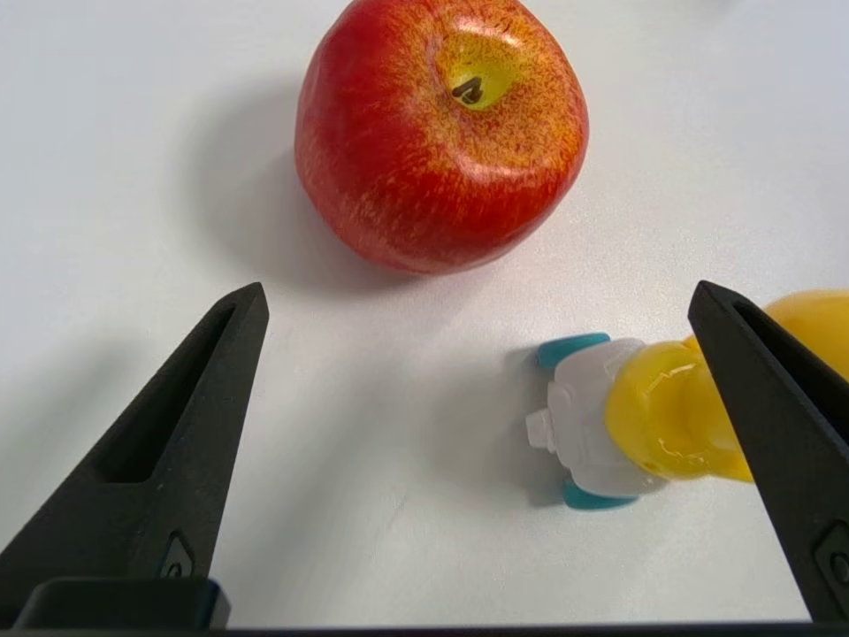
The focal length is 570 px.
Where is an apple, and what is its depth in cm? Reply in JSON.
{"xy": [440, 134], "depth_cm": 13.5}
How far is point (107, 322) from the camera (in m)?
0.169
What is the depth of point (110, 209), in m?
0.175
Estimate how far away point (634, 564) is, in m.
0.206
